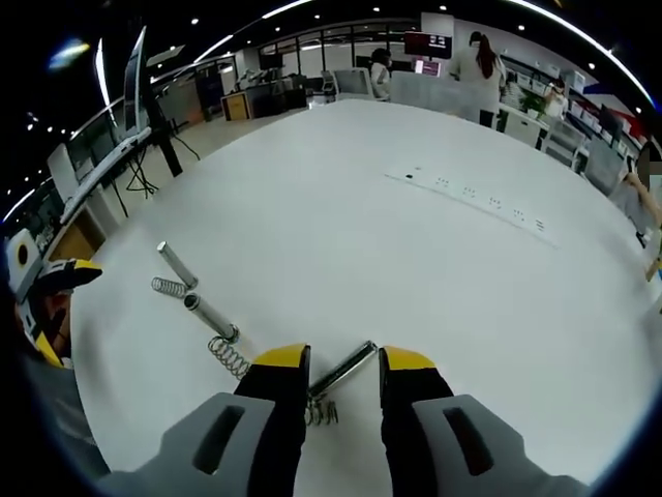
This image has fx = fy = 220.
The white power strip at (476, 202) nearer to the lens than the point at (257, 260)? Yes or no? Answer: No.
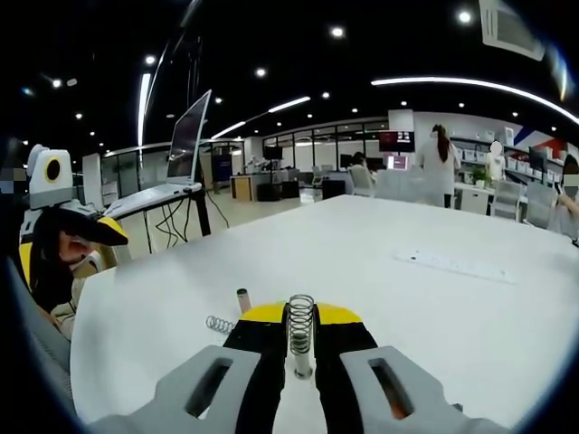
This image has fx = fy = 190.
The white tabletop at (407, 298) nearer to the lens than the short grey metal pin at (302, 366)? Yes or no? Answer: No.
